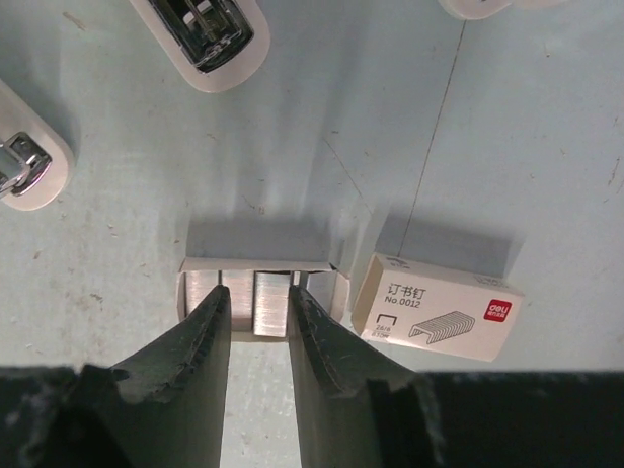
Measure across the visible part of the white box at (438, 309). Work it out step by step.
Real size ≈ 5.7 cm
Edge pixels: (359, 293), (513, 325)
Apparent size = sqrt((513 - 359)^2 + (325 - 293)^2) = 157 px
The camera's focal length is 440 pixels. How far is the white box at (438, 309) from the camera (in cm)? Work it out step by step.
Depth = focal length * real size / apparent size = 440 * 5.7 / 157 = 16.0 cm
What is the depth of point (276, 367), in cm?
18.7
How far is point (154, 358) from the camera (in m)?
0.09
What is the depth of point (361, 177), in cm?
15.3
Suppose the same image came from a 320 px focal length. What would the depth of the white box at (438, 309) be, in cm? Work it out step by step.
Depth = focal length * real size / apparent size = 320 * 5.7 / 157 = 11.6 cm
